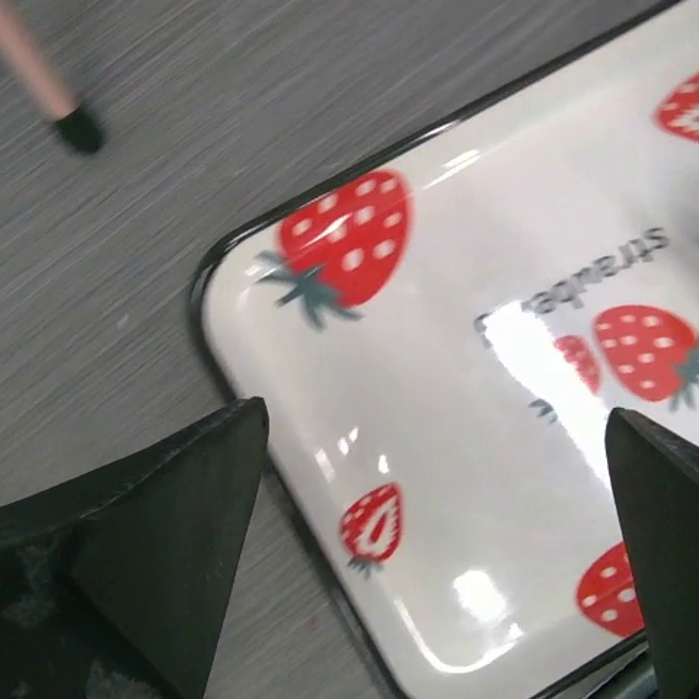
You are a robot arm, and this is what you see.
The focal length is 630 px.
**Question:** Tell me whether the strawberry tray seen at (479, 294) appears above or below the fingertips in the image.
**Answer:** Above

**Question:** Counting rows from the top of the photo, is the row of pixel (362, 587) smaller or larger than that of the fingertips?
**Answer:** Larger

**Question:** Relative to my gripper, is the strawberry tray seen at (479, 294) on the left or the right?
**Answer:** Right

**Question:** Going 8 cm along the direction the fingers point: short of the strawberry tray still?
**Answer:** Yep

